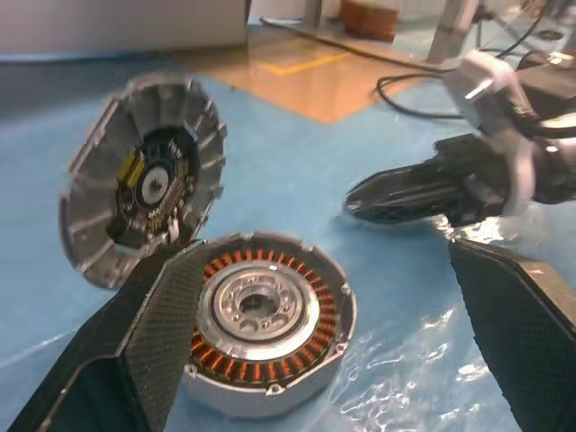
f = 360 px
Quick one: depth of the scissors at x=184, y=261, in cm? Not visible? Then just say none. none
Where in the image can you see any housing? Not visible? Then just say none. x=261, y=320
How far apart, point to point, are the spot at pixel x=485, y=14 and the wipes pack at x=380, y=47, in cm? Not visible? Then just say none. none
How much is the distance from the spot at pixel x=8, y=194 to the spot at pixel x=528, y=346, in cm? 30.7 cm
